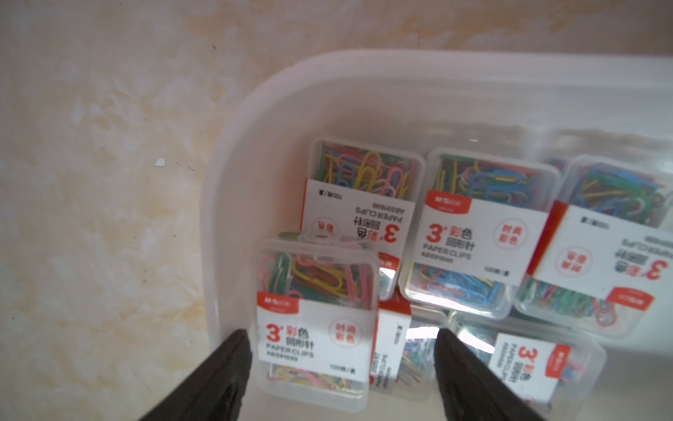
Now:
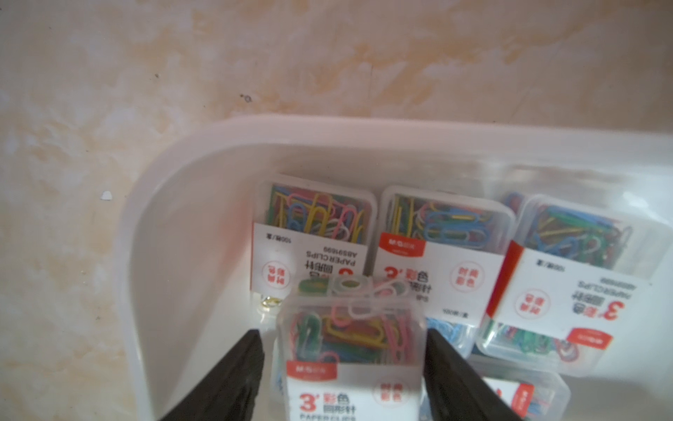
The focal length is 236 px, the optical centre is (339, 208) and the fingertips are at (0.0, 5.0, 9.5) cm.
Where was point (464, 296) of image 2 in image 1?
[506, 253]
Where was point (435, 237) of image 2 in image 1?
[479, 197]
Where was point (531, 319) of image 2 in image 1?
[572, 277]
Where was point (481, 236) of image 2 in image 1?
[522, 199]
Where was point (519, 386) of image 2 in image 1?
[556, 347]
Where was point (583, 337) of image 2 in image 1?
[624, 297]
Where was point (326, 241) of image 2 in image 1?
[376, 197]
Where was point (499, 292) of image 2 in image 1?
[542, 250]
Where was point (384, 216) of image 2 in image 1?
[431, 174]
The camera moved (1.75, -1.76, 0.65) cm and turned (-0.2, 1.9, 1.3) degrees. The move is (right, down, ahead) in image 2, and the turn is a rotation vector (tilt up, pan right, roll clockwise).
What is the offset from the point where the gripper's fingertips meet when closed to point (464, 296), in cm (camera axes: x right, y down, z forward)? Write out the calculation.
In image 1: (506, 253)
Lens distortion: small
Corrected for the turn = (506, 253) rotated by (0.2, -1.9, -1.3) degrees = (495, 248)
Parallax in y = 248 − 296 = -48 px
Pixels from centre = 248 − 208 = 40 px
Depth = (focal length × move down − pixels from centre × move ahead) / parallax = (236 × (-1.76) − 40 × 0.65) / (-48) = (-415.36 − 26) / (-48) = -441.36 / (-48) = 9.2 cm
Right of the camera ≈ 4.9 cm
Down from the camera ≈ 3.2 cm
From the fingertips = (right, down, depth) − fingertips = (4.9, 3.2, 9.2) − (0.0, 5.0, 9.5) = (4.9, -1.8, -0.3) cm
If I closed now, would that point be between the fingertips? maybe
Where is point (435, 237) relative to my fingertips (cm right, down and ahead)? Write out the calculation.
In image 1: (479, 197)
Lens distortion: small
Corrected for the turn = (479, 197) rotated by (0.2, -1.9, -1.3) degrees = (468, 193)
Parallax in y = 193 − 237 = -44 px
Pixels from centre = 193 − 208 = -15 px
Depth = (focal length × move down − pixels from centre × move ahead) / parallax = (236 × (-1.76) − (-15) × 0.65) / (-44) = (-415.36 − (-9.75)) / (-44) = -405.61 / (-44) = 9.2 cm
Right of the camera = (x − centre x) × depth / focal length = (435 − 339) × 9.2 / 236 = 3.7 cm
Down from the camera = (y − centre y) × depth / focal length = (237 − 208) × 9.2 / 236 = 1.1 cm
From the fingertips = (right, down, depth) − fingertips = (3.7, 1.1, 9.2) − (0.0, 5.0, 9.5) = (3.7, -3.9, -0.3) cm
If I closed now, would that point be between the fingertips? no
